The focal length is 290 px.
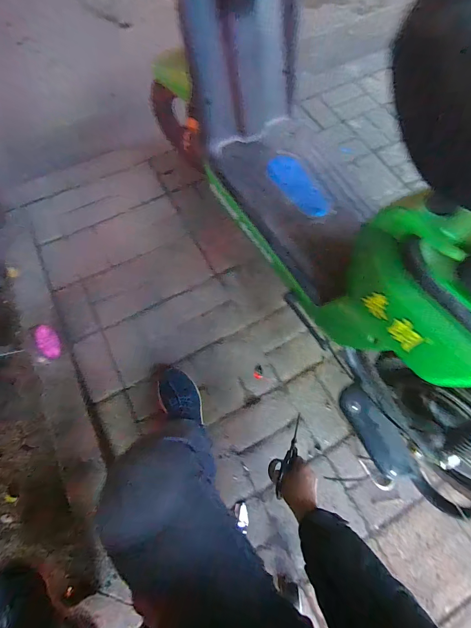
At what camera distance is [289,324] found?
34.11 inches

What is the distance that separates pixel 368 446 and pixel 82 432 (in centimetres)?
68.1

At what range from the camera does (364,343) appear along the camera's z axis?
0.47 metres

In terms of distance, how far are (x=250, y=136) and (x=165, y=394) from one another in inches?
26.48

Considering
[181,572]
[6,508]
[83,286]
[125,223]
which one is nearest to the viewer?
[181,572]

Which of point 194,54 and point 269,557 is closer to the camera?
point 194,54

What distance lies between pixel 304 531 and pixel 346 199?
63.6 centimetres

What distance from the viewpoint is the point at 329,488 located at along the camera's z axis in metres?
0.72

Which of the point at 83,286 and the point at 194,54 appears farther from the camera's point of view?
the point at 83,286

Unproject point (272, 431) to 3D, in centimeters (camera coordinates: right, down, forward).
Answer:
(10.2, 31.8, 77.7)

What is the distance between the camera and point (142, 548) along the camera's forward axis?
0.927 ft

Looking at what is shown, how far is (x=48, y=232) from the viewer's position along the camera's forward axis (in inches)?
39.64

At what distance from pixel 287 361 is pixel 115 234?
75.6 centimetres

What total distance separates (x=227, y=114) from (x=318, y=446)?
838 millimetres

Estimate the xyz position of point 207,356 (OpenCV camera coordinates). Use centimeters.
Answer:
(-8.3, 12.5, 82.9)

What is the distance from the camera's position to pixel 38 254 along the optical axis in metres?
0.97

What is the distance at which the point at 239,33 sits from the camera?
555mm

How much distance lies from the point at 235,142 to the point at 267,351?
0.56m

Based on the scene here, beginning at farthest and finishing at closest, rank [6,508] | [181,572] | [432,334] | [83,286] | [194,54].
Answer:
[83,286], [6,508], [194,54], [432,334], [181,572]

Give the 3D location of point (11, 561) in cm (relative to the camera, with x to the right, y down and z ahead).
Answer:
(-50.4, 55.7, 64.2)

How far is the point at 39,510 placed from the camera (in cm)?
69.1

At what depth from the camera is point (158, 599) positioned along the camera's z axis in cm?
29.8
